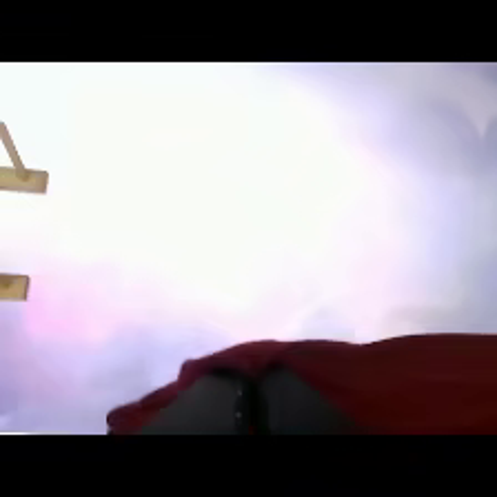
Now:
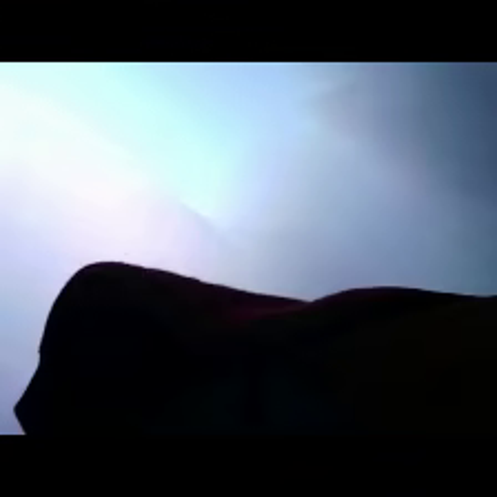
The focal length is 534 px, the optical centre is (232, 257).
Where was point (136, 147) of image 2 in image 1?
[227, 160]
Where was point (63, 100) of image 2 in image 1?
[190, 144]
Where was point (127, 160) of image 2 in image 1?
[223, 166]
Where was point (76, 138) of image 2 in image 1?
[198, 159]
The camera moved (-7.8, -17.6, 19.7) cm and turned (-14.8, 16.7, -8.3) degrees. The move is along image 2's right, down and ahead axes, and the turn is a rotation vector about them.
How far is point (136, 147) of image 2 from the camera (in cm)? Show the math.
In image 1: (227, 160)
Lens distortion: small
With the camera's turn undone = (227, 160) rotated by (14.8, -16.7, 8.3) degrees = (86, -14)
Parallax in y = -14 - 147 = -161 px
Pixels from centre = -14 - 257 = -271 px
Depth = (focal length * move down - pixels from centre * move ahead) / parallax = (534 * (-17.6) - (-271) * 19.7) / (-161) = (-9398.4 - (-5338.7)) / (-161) = -4059.7 / (-161) = 25.2 cm
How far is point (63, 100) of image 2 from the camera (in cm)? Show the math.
In image 1: (190, 144)
Lens distortion: small
With the camera's turn undone = (190, 144) rotated by (14.8, -16.7, 8.3) degrees = (43, -45)
Parallax in y = -45 - 100 = -145 px
Pixels from centre = -45 - 257 = -302 px
Depth = (focal length * move down - pixels from centre * move ahead) / parallax = (534 * (-17.6) - (-302) * 19.7) / (-145) = (-9398.4 - (-5949.4)) / (-145) = -3449 / (-145) = 23.8 cm
